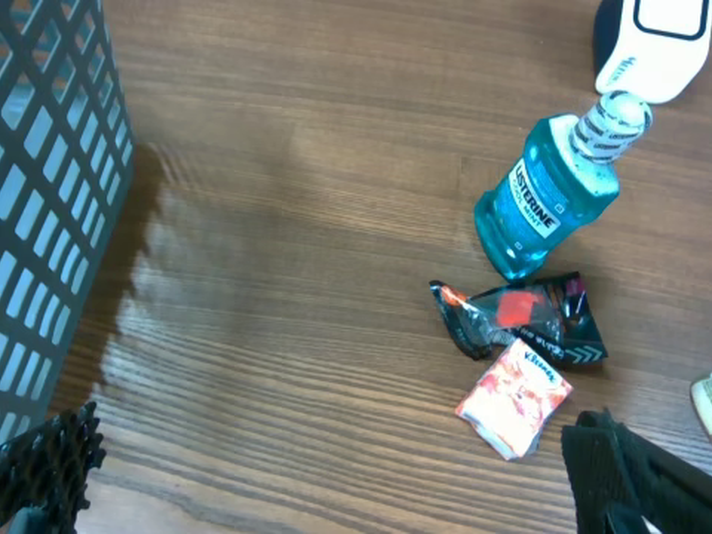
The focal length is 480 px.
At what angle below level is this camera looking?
roughly 66 degrees

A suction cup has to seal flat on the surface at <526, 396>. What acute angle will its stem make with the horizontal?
roughly 90 degrees

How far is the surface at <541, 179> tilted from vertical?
roughly 4 degrees

